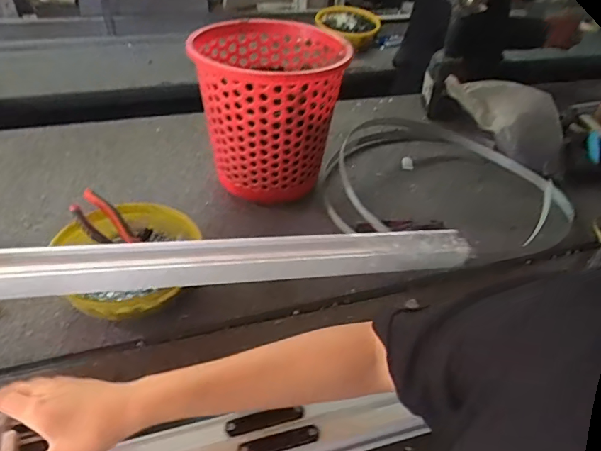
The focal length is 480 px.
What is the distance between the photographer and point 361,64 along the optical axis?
160.1 centimetres

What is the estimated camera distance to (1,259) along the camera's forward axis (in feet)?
1.715

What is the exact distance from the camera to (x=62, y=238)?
0.659 meters

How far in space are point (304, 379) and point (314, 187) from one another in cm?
44.7

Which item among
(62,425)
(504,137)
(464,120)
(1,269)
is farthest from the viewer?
(464,120)

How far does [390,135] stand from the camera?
3.345 ft

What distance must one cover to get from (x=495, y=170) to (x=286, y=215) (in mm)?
431

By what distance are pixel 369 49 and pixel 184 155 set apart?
1.016m

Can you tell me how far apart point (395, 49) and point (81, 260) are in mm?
1464

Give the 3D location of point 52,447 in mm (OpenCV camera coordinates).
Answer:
(-207, 185, 403)

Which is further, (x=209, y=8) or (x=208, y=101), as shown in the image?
(x=209, y=8)

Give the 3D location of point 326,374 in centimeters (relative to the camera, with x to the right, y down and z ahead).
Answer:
(2.4, 13.7, 44.5)

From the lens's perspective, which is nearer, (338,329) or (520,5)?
(338,329)

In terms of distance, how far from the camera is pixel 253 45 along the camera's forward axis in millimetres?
837

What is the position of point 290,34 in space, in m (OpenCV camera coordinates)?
(-0.018, -0.325, 0.821)

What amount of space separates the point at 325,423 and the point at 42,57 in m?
1.589

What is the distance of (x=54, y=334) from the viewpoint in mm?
592

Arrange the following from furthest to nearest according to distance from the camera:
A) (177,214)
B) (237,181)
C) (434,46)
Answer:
(434,46)
(237,181)
(177,214)

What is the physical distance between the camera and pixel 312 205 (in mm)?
827

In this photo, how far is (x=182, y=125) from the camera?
1.024 m

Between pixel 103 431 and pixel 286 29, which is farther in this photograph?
pixel 286 29

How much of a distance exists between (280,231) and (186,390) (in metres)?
0.420

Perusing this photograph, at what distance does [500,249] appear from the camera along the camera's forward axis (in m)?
0.739
